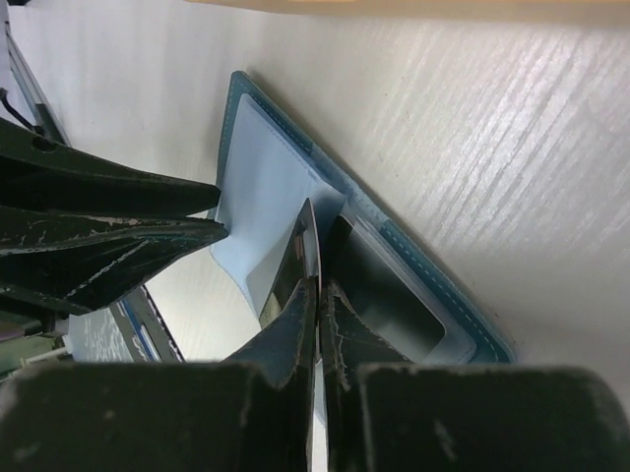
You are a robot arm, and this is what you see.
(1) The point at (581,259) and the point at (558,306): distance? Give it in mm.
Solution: I'd say 14 millimeters.
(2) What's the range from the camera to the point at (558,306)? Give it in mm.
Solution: I'd say 106 millimeters.
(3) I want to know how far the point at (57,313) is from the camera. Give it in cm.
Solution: It's 20.6 centimeters away.
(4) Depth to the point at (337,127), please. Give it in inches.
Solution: The camera is 6.1 inches from the point at (337,127).
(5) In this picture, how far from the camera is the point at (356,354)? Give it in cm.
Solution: I'd estimate 8.1 centimeters.
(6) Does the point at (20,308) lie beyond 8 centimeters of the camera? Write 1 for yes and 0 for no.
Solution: 1
